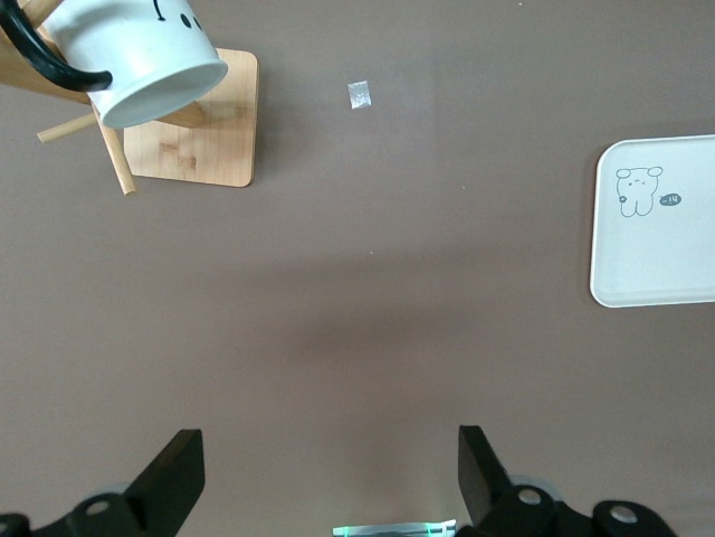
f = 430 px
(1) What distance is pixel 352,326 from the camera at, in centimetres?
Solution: 59.7 centimetres.
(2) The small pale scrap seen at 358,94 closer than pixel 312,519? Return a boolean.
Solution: True
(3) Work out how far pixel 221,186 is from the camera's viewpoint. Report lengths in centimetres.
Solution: 55.4 centimetres.
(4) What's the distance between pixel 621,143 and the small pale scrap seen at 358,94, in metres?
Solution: 0.335 metres.
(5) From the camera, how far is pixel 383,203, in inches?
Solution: 22.0 inches.
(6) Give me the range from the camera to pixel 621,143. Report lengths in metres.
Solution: 0.537 metres.
